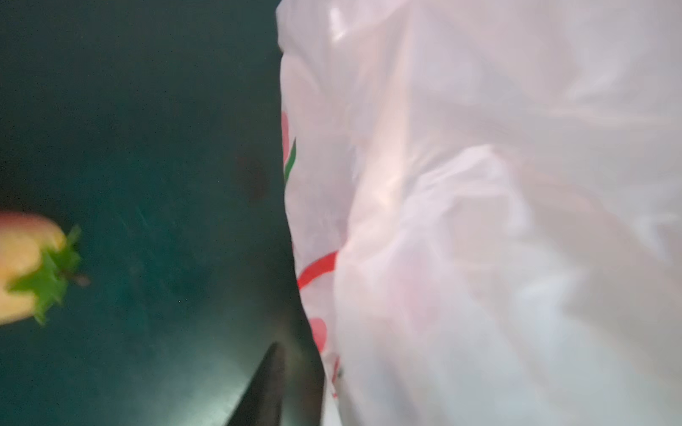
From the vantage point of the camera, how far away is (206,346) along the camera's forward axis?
20.8cm

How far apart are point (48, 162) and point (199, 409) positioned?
18.2cm

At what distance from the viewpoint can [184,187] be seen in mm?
203

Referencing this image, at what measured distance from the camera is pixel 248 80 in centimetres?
22.9

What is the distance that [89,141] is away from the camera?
17.5 centimetres

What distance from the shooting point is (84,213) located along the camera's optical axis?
17.3cm

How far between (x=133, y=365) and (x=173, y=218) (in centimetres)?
9.3

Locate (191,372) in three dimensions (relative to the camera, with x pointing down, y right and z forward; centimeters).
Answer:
(10.6, -10.7, 20.3)

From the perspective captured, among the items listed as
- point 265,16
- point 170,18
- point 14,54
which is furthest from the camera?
point 265,16

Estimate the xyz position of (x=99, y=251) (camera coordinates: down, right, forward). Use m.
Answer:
(0.023, -0.155, 0.177)

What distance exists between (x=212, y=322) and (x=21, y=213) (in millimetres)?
129

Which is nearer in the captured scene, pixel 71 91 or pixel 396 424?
pixel 396 424

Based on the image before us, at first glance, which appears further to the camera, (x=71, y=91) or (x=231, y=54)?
(x=231, y=54)

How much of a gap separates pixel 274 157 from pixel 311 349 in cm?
15.9

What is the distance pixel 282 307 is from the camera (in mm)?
239

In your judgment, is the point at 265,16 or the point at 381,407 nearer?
the point at 381,407

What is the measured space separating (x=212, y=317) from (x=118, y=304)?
0.060 m

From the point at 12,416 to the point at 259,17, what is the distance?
0.979 feet

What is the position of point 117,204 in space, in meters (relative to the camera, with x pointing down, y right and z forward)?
(-0.006, -0.148, 0.182)

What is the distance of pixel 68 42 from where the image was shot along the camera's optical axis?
170 millimetres

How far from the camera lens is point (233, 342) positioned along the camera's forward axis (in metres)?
0.218

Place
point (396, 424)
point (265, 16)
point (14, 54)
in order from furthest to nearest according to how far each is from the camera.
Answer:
point (265, 16) > point (14, 54) > point (396, 424)

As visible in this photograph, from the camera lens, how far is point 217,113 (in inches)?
8.51
